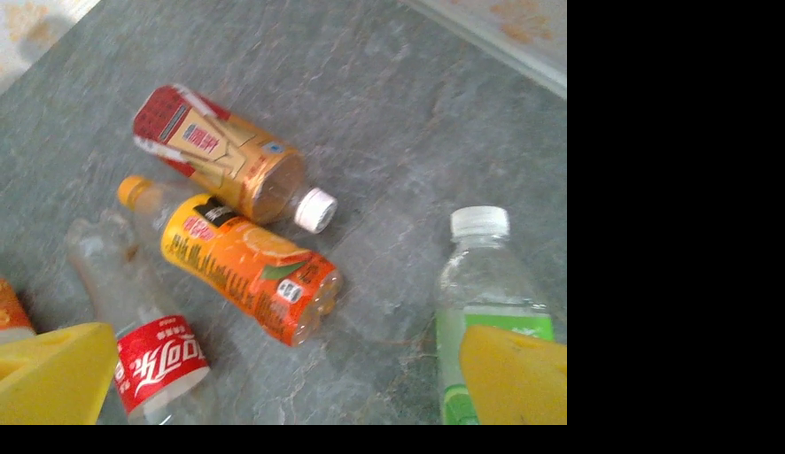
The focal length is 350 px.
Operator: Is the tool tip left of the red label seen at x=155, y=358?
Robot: nope
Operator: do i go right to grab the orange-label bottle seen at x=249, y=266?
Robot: nope
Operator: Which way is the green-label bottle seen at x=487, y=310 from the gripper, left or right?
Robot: right
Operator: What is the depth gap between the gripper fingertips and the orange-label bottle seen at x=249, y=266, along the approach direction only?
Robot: 0.120 m
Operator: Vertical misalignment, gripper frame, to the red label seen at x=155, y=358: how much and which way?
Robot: 0.121 m down
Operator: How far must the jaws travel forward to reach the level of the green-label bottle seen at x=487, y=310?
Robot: 0.074 m
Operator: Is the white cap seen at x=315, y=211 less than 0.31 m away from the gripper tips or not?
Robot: yep
